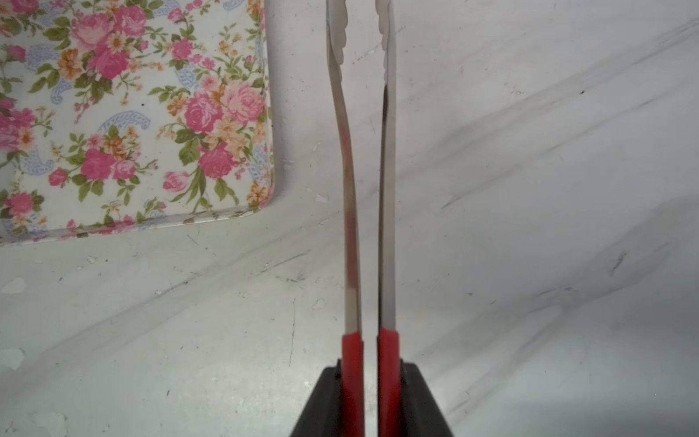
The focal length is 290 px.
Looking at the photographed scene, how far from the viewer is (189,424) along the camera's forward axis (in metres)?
0.214

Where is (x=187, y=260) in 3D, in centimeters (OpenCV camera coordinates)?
(-12.1, 2.9, 23.0)

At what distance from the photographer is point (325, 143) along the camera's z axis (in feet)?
0.771

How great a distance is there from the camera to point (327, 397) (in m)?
0.079

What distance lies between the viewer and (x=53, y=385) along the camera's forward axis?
22.4cm

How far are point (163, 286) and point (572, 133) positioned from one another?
335 millimetres

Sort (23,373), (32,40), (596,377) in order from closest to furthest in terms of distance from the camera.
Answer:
(596,377) → (23,373) → (32,40)

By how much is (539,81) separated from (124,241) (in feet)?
1.144

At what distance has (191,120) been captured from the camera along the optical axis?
0.791 feet

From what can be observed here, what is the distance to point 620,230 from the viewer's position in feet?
0.700

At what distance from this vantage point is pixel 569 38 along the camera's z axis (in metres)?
0.236

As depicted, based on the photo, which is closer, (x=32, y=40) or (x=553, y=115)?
(x=553, y=115)

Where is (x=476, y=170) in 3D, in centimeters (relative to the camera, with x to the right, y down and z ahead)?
(10.1, -3.6, 22.6)

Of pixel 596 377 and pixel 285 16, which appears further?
pixel 285 16

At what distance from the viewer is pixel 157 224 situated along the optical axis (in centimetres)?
23.0

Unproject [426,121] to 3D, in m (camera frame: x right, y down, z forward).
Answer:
(0.063, -0.073, 0.233)

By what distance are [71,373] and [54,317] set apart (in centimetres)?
4.0

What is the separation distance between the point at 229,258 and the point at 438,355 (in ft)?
0.550

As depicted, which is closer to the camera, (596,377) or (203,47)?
(596,377)

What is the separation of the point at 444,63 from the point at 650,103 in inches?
6.73

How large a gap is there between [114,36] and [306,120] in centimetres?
17.4

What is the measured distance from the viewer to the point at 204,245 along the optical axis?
0.230 metres

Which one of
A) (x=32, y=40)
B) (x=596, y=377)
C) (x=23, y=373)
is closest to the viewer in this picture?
(x=596, y=377)
